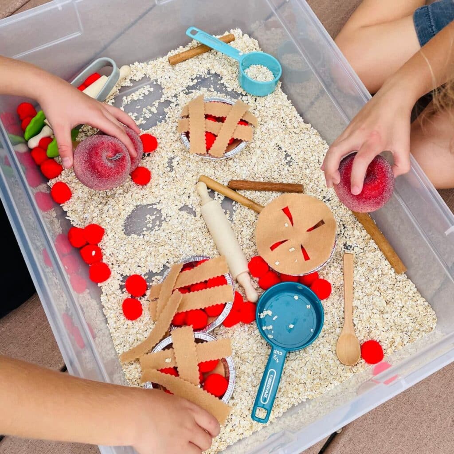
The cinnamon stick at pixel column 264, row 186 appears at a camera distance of 858 mm.
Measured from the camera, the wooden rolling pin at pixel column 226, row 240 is 819 mm away.
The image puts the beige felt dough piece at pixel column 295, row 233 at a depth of 820 mm.
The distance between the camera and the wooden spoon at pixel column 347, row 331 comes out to 803 mm.
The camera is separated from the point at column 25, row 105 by 883 mm.
